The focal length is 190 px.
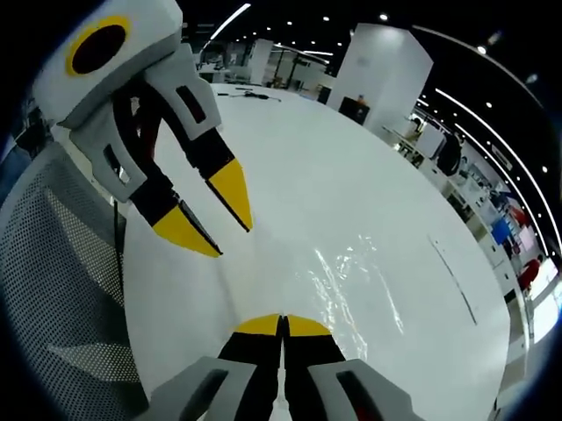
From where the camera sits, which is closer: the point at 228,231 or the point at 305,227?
the point at 228,231

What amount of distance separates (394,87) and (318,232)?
276.5 cm

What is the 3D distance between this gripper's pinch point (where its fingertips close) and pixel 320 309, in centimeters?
7.8

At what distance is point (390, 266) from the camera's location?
258mm

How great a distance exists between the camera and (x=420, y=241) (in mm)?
335

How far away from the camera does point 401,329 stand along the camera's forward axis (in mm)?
184

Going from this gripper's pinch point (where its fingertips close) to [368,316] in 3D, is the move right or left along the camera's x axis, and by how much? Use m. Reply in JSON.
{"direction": "right", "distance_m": 0.096}

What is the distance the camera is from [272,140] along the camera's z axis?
446 millimetres

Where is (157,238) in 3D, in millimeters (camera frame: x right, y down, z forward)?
(-150, 19, 186)

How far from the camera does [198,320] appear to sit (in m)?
0.14

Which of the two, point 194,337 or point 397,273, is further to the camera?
point 397,273

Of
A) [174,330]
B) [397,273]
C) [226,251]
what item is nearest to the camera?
[174,330]

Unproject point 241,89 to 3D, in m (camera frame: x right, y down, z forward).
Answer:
(-0.269, -0.892, 0.982)

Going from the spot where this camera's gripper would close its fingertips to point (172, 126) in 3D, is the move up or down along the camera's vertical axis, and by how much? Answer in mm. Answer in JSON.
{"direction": "up", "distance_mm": 109}

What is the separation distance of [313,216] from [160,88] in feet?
0.85

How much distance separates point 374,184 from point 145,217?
49.5 cm

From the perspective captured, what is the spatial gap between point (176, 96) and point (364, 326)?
27.2 centimetres

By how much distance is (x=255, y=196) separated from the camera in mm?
281

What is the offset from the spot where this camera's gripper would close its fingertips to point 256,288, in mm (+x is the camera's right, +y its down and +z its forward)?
(-38, 14, 58)

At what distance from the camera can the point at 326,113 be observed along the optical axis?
98.6 cm

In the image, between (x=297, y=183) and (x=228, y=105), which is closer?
(x=297, y=183)

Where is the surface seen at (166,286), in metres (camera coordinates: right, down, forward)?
(-0.118, 0.066, 0.154)

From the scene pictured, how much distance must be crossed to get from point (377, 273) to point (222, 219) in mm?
233

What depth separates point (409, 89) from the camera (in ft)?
5.64

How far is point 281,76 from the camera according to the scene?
431.6 centimetres

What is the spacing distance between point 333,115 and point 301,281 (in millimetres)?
1151

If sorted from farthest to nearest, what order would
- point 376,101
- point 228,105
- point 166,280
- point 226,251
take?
point 376,101 → point 228,105 → point 226,251 → point 166,280
